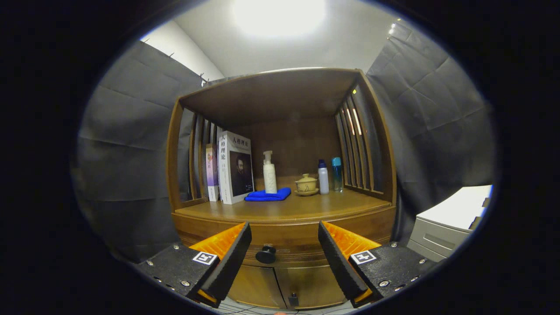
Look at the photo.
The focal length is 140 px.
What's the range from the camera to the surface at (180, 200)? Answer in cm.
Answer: 32.0 cm from the camera.
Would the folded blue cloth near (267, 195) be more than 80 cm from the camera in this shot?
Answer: No.
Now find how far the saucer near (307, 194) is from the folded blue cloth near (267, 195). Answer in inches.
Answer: I get 5.3 in.
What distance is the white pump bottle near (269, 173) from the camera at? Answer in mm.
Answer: Roughly 522 mm.
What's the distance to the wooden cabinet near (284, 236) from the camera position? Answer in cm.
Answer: Roughly 24.7 cm from the viewpoint.
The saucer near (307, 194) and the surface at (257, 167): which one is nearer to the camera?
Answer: The saucer near (307, 194) is closer to the camera.
